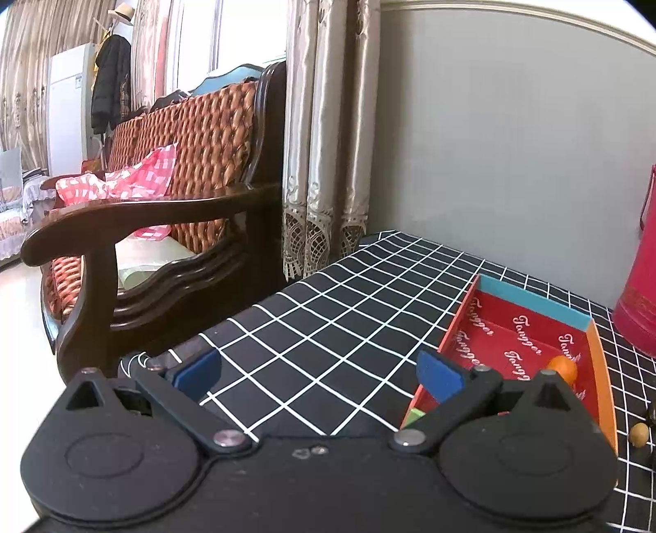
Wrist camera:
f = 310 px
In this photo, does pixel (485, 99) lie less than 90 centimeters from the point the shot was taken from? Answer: yes
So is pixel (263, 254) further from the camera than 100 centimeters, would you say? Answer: no
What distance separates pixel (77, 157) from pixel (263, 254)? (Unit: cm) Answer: Close to 234.3 centimeters.
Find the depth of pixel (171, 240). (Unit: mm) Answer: Approximately 818 millimeters.
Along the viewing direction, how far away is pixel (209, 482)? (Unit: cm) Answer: Its depth is about 4.5 centimeters.
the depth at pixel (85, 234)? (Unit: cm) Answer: The depth is 39.0 centimeters.
